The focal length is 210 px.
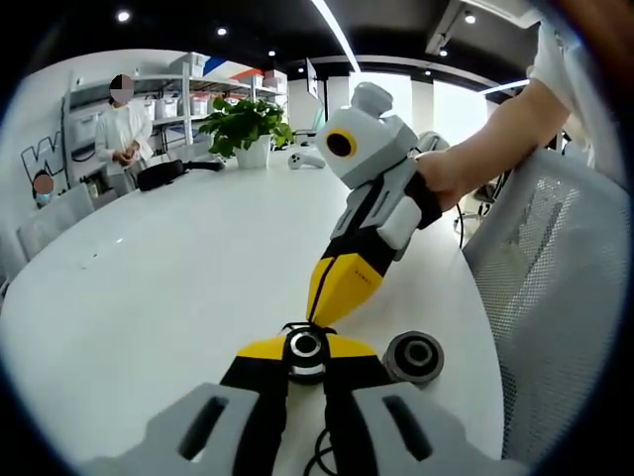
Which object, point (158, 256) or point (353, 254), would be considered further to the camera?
point (158, 256)

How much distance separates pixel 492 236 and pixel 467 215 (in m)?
2.767

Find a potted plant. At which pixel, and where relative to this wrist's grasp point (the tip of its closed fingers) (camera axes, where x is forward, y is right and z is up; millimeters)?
(243, 124), offset (504, -248, 463)

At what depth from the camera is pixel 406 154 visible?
0.145 m

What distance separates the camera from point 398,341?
0.388ft

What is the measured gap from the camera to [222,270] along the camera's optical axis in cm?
21.9

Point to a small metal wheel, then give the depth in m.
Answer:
(304, 349), 0.124 m

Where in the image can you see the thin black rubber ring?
(300,327)

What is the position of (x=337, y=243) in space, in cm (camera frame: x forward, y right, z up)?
(16.1, 1.9, -0.2)

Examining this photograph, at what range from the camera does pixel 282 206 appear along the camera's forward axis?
1.236ft

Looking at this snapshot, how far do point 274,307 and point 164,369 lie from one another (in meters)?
0.112

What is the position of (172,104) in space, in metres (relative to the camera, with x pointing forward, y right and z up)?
(1.509, -1.513, 1.465)

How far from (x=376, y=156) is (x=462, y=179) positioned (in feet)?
0.339

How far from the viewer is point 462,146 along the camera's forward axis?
0.165 meters

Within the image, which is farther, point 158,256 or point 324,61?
point 324,61

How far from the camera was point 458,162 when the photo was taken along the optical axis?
162 millimetres

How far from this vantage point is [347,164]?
6.73 inches

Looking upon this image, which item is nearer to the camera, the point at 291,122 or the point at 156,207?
the point at 156,207

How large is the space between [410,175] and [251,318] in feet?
0.553

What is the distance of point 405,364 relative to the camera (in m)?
0.103
